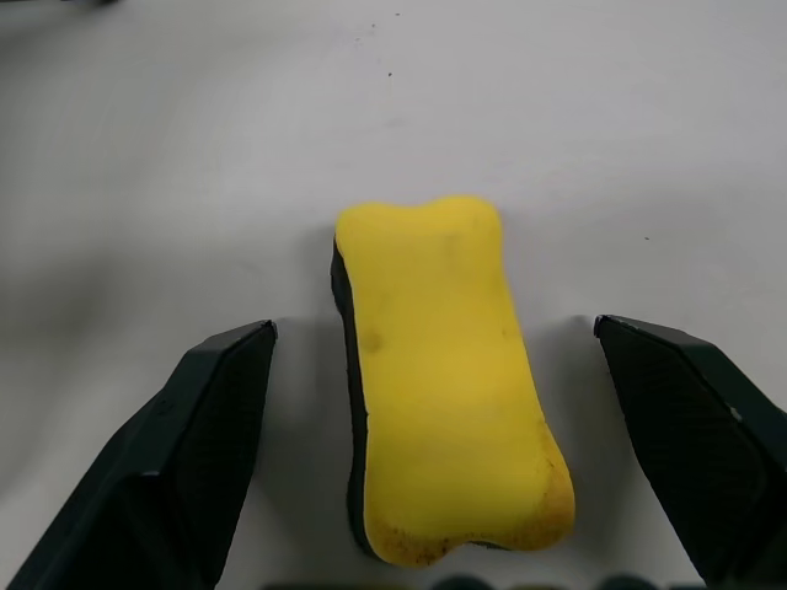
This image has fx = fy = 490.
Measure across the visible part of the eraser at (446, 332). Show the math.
Actual span ~ 6.7 cm
Opposite edges: (434, 200), (465, 543)
Span in pixels = sqrt((465 - 434)**2 + (543 - 200)**2) = 344 px
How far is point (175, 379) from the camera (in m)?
0.070
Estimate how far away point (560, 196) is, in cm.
12.6
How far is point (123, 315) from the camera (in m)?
0.107
